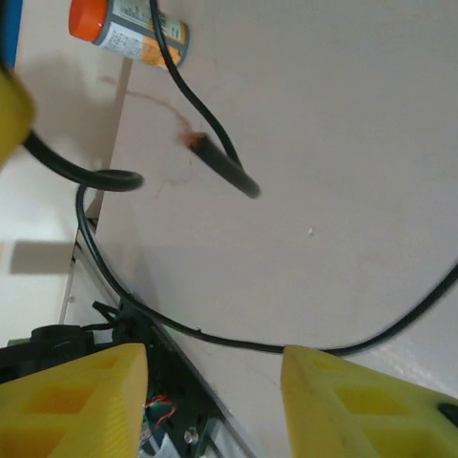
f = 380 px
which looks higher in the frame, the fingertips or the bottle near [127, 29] The bottle near [127, 29].
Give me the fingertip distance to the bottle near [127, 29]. 34.5cm.
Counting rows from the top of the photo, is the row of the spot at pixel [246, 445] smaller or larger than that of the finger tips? Larger.
